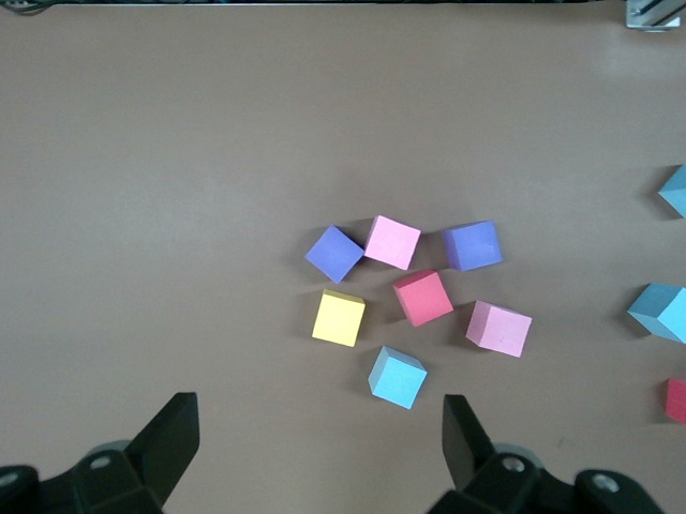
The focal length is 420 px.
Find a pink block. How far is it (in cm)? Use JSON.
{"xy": [422, 297], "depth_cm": 58.4}
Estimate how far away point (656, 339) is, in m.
0.66
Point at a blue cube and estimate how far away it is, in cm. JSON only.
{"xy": [473, 246], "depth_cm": 58.3}
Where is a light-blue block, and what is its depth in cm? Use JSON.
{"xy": [397, 377], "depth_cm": 58.4}
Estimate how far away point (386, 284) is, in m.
0.64
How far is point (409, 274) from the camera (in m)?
0.64
